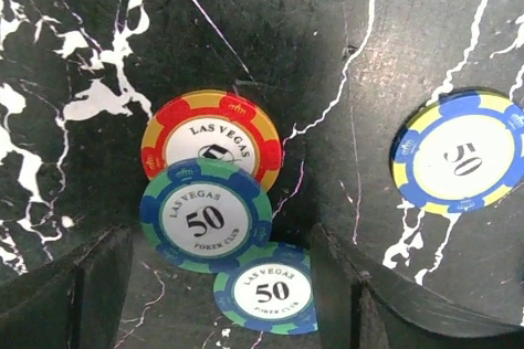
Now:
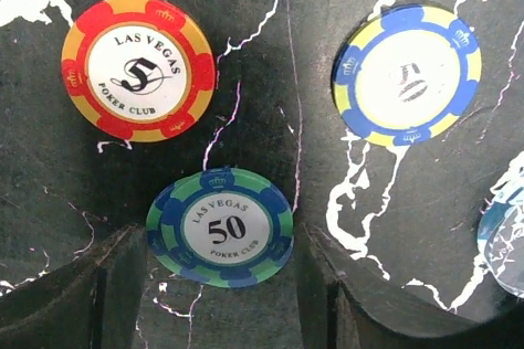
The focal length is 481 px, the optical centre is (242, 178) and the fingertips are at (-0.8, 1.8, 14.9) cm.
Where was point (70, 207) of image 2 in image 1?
[143, 266]
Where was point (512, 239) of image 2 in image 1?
out of view
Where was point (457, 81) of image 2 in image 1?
[511, 157]
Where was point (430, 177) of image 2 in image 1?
[482, 238]
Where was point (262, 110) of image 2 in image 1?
[324, 184]
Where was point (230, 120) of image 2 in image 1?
[293, 193]
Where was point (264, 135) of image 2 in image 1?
[325, 204]
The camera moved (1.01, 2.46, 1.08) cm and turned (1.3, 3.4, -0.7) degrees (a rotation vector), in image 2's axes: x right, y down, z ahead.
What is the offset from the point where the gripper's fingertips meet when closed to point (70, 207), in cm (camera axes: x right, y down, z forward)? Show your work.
In image 1: (143, 266)
Lens distortion: small
With the camera's turn undone = (143, 266) rotated by (-1.3, -3.4, 0.7) degrees = (111, 277)
Shift in y = 277 - 207 = 70 px
Pixels from centre = 277 - 178 = 99 px
Depth = (focal length * move down - pixels from centre * move ahead) / shift = (481 * 2.46 - 99 * 1.08) / 70 = (1183.26 - 106.92) / 70 = 1076.34 / 70 = 15.4 cm
Right of the camera = (x - centre x) * depth / focal length = (70 - 242) * 15.4 / 481 = -5.5 cm
Down from the camera = (y - centre y) * depth / focal length = (207 - 178) * 15.4 / 481 = 0.9 cm
From the fingertips = (right, down, depth) - fingertips = (-5.5, 0.9, 15.4) - (-0.8, 1.8, 14.9) = (-4.7, -0.9, 0.5) cm
Is that point where the fingertips would close? maybe
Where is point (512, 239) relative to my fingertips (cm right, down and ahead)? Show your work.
In image 1: out of view, so can't triangulate
Estimated depth: about 15.7 cm
Right of the camera = (x - centre x) * depth / focal length = (512 - 242) * 15.7 / 481 = 8.8 cm
Down from the camera = (y - centre y) * depth / focal length = (239 - 178) * 15.7 / 481 = 2.0 cm
From the fingertips = (right, down, depth) - fingertips = (8.8, 2.0, 15.7) - (-0.8, 1.8, 14.9) = (9.6, 0.2, 0.8) cm
Is that point where the fingertips would close? no
